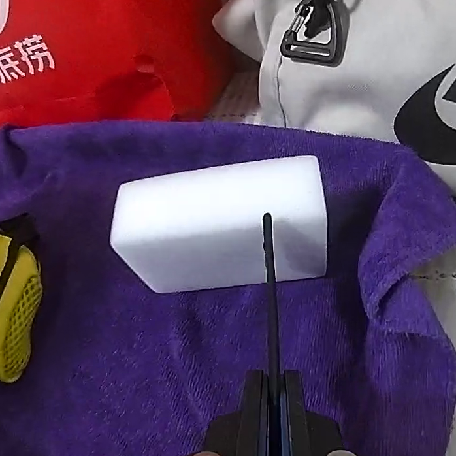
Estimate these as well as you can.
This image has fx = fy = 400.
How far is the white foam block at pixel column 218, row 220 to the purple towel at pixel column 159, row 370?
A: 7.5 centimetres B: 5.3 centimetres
A
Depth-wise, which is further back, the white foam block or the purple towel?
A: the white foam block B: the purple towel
B
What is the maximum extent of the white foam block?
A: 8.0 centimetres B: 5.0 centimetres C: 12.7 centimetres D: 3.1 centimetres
A
